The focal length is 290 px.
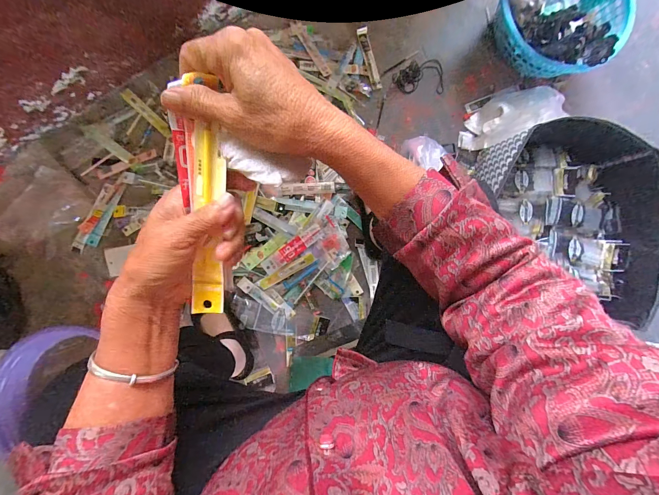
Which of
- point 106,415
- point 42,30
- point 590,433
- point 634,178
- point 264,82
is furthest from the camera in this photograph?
point 634,178

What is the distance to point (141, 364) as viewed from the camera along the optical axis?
0.738ft

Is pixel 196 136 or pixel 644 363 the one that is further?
pixel 196 136

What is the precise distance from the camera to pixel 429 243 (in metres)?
0.218

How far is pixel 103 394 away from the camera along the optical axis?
215mm

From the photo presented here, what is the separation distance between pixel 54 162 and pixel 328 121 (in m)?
0.885

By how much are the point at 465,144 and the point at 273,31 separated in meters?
0.590

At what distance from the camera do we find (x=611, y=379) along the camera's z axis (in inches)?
5.55

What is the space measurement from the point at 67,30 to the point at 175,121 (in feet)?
2.018

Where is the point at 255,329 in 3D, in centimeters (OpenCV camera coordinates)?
(-17.4, 19.1, 67.8)

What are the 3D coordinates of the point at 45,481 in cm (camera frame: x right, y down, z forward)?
(-19.4, 16.0, 19.7)

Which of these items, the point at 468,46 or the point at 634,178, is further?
the point at 468,46

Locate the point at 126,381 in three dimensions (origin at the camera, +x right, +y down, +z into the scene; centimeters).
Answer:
(-15.4, 10.2, 22.0)

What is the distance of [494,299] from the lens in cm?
20.7

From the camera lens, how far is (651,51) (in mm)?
846

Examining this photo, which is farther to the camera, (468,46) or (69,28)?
(468,46)

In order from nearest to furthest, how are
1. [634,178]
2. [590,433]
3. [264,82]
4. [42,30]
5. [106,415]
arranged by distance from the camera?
[590,433]
[264,82]
[106,415]
[42,30]
[634,178]

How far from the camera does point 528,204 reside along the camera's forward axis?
2.198 feet

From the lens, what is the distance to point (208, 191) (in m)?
0.232

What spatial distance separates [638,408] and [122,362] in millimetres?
310

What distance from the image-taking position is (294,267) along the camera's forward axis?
67.8 cm

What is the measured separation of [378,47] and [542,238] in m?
0.638

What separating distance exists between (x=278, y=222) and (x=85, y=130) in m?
0.520
